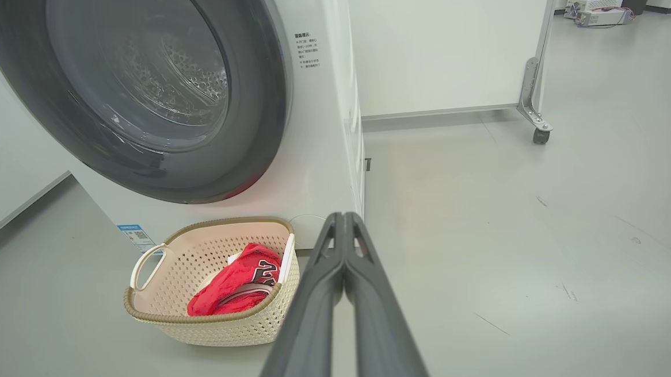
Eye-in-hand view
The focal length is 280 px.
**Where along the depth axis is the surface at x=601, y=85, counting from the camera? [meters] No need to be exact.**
1.09 meters

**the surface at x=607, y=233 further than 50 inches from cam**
no

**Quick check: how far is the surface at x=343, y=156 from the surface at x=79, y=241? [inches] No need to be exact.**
34 inches

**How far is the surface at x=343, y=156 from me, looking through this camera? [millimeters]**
449 millimeters

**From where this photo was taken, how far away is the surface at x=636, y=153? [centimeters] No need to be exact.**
73 centimeters

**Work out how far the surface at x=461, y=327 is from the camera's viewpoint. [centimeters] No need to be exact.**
45 centimeters

